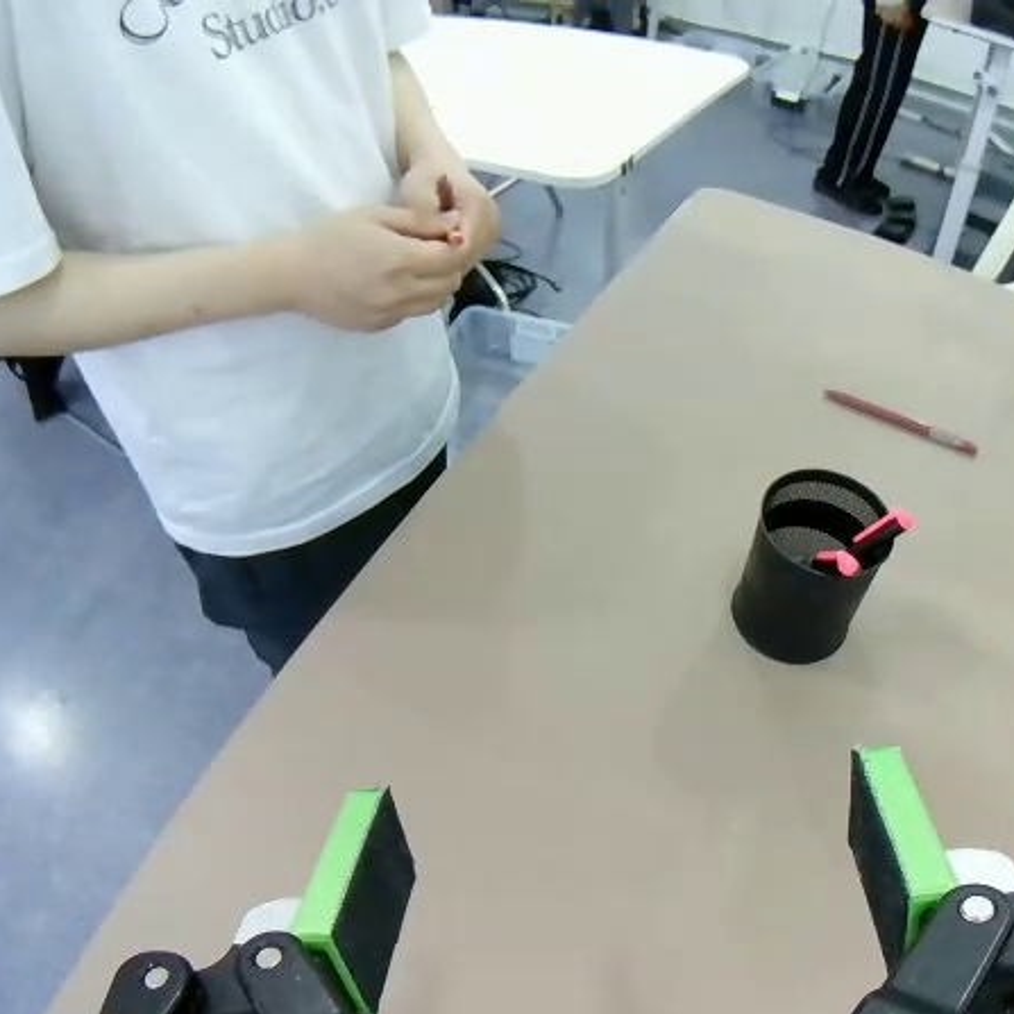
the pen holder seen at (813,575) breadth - 7 cm
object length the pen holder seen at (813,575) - 13 cm
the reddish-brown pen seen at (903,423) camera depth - 67 cm
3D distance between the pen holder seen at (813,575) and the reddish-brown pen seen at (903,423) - 28 cm
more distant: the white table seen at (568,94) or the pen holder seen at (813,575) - the white table
